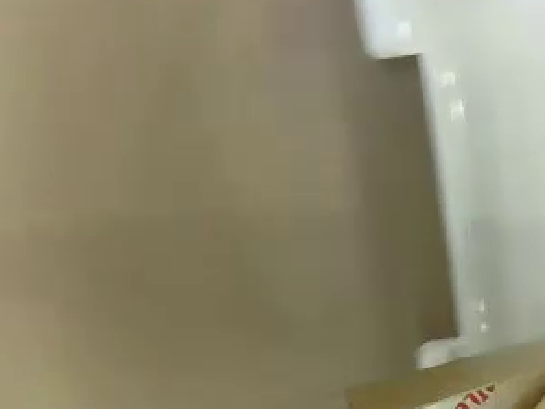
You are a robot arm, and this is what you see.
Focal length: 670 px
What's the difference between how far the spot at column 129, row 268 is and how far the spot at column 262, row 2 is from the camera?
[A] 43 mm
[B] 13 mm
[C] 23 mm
A
